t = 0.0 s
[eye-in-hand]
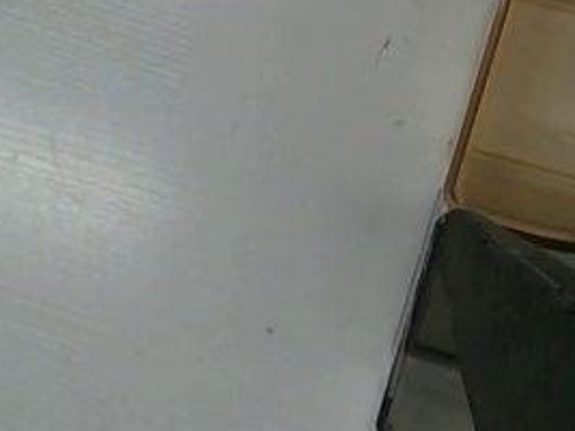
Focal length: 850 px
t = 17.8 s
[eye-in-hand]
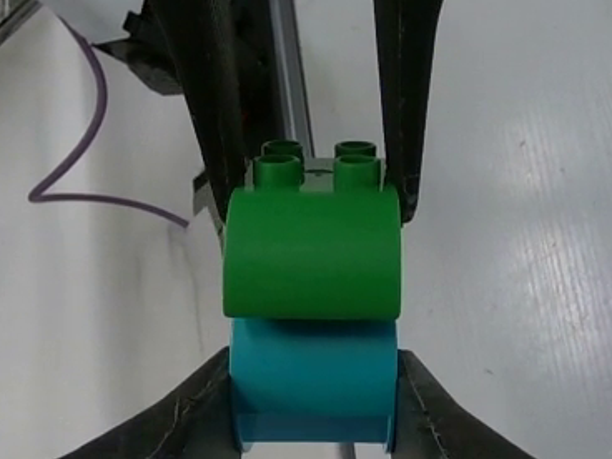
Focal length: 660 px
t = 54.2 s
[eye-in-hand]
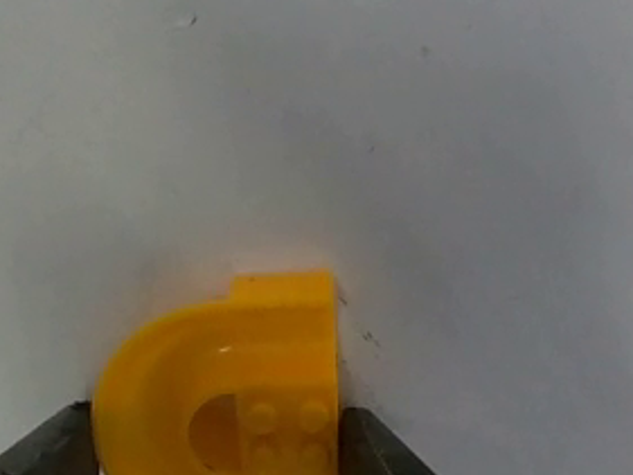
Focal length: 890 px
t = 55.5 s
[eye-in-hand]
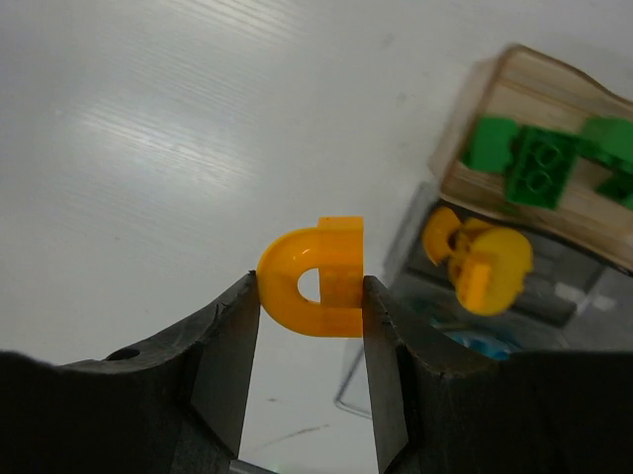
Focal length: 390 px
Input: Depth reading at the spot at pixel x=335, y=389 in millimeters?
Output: 344 mm.
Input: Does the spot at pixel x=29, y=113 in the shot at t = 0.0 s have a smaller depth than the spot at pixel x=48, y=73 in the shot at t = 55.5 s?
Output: No.
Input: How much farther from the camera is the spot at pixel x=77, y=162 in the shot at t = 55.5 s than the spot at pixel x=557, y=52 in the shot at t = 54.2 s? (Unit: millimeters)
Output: 165 mm.
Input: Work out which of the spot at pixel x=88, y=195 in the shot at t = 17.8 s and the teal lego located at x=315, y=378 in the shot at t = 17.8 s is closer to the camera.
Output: The teal lego located at x=315, y=378 in the shot at t = 17.8 s.
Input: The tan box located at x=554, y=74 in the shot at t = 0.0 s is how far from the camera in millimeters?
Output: 314 mm.
